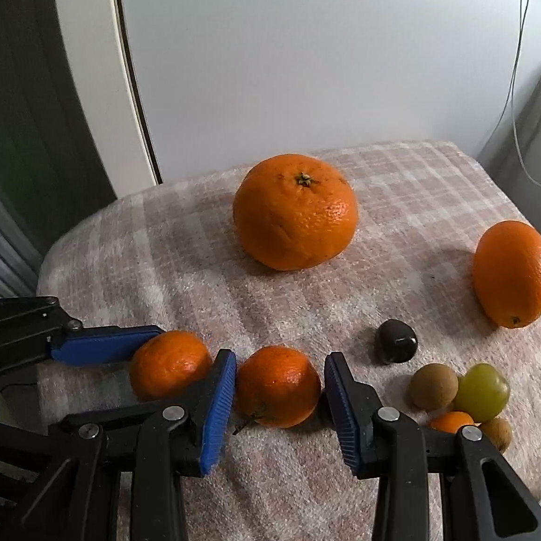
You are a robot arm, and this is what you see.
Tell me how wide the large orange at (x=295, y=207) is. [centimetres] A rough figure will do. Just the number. 7
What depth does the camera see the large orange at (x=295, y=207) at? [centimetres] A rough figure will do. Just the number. 14
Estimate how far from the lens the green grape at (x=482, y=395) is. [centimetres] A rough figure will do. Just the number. 12
